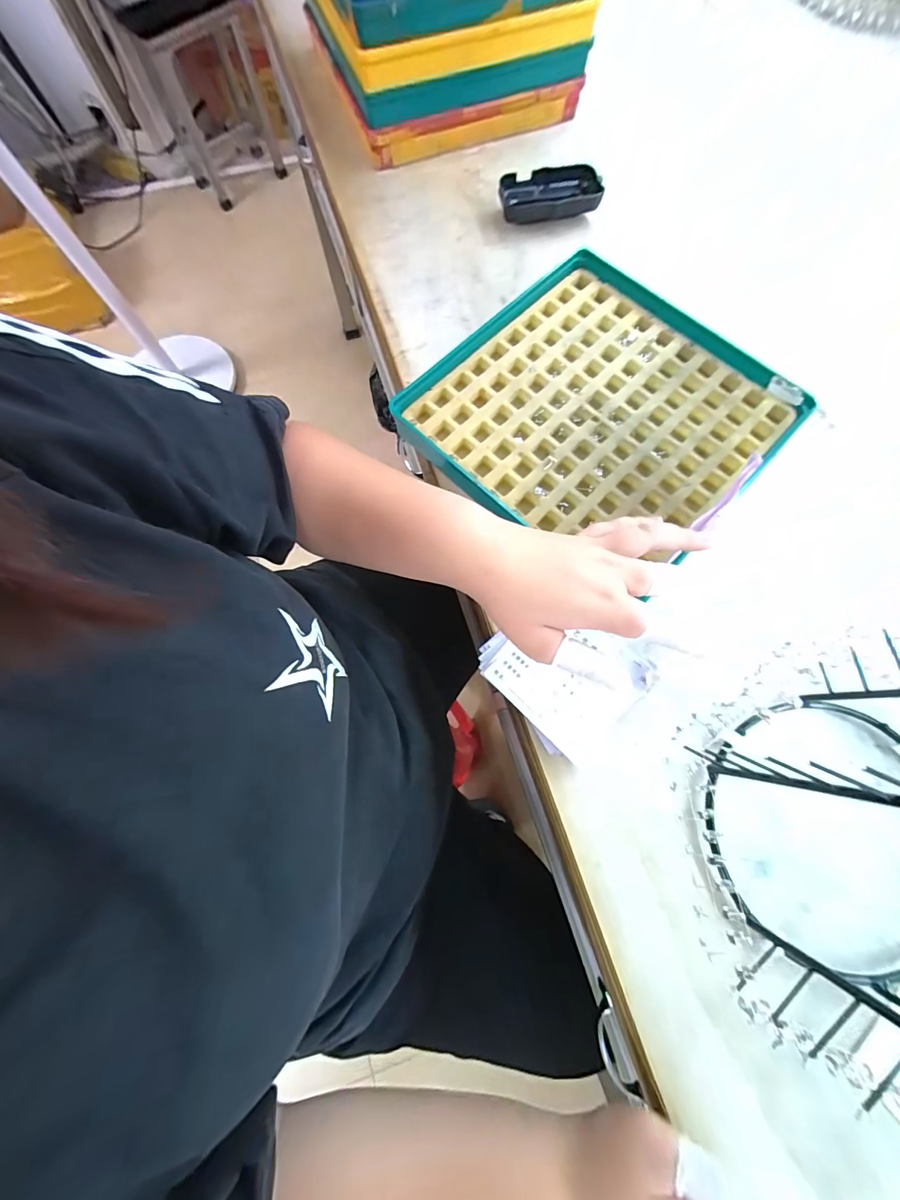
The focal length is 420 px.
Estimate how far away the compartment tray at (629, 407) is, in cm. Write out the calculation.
Endpoints: (393, 399), (814, 409)
Physical size ≈ 37.9 cm
Size in pixels = √((814 − 393)² + (409 − 399)²) = 421 px
Distance from the camera = focal length × physical size / size in pixels = 420 × 37.9 / 421 = 37.8 cm
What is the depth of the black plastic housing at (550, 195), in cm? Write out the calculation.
Endpoints: (500, 202), (604, 187)
Physical size ≈ 11.7 cm
Size in pixels = √((604 − 500)² + (202 − 187)²) = 105 px
Distance from the camera = focal length × physical size / size in pixels = 420 × 11.7 / 105 = 46.8 cm
